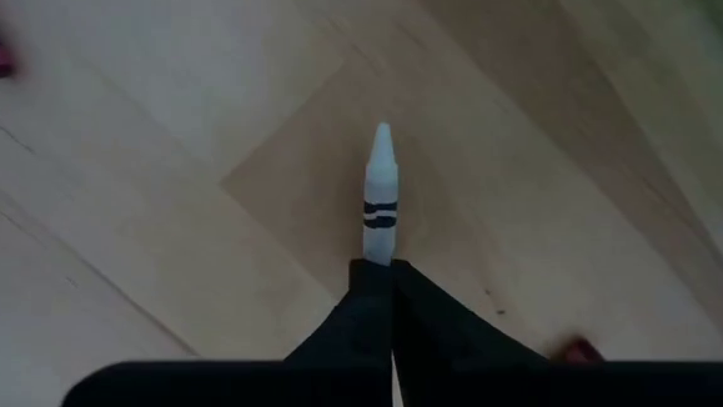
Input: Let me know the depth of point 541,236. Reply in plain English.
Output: Seen from the camera, point 541,236 lies at a depth of 113 mm.
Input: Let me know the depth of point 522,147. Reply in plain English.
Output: Seen from the camera, point 522,147 lies at a depth of 105 mm.
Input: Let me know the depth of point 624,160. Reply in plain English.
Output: Seen from the camera, point 624,160 lies at a depth of 106 mm.
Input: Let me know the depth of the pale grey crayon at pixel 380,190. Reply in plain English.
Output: Seen from the camera, the pale grey crayon at pixel 380,190 lies at a depth of 100 mm.
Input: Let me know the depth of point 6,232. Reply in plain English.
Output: Seen from the camera, point 6,232 lies at a depth of 112 mm.
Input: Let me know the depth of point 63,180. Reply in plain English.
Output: Seen from the camera, point 63,180 lies at a depth of 107 mm.
